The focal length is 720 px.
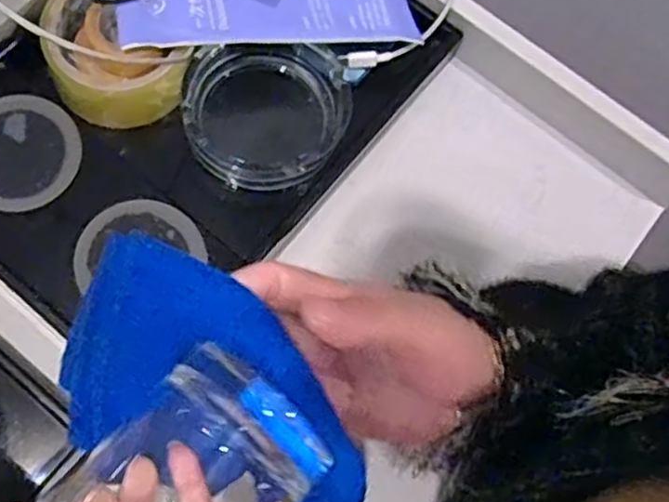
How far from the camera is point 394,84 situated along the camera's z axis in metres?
0.510

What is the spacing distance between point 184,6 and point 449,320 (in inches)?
10.15

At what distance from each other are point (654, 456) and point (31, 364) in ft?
1.056

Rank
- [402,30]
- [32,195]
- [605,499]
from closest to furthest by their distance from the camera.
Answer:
1. [605,499]
2. [32,195]
3. [402,30]

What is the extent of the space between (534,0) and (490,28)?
526 millimetres

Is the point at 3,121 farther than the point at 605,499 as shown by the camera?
Yes

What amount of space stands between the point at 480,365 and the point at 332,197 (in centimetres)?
20.8

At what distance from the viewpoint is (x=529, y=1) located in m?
0.969

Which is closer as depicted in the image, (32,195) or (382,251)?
(32,195)

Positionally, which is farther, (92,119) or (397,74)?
(397,74)

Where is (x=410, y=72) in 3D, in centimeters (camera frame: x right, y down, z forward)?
(5.1, -12.6, 51.0)

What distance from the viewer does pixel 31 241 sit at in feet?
1.727

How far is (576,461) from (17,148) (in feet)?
1.123

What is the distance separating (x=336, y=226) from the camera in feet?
1.523

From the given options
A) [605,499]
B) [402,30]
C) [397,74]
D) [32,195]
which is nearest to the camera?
[605,499]

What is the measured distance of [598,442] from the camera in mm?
269

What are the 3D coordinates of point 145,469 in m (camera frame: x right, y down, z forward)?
(-0.077, 0.088, 0.284)

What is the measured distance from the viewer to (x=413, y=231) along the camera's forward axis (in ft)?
1.566

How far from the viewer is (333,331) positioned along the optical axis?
26.7 centimetres

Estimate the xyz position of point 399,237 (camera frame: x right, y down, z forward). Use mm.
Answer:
(40, -9, 473)

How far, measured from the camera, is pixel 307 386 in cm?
29.0

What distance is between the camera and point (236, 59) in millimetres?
436

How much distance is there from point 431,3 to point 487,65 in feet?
0.190
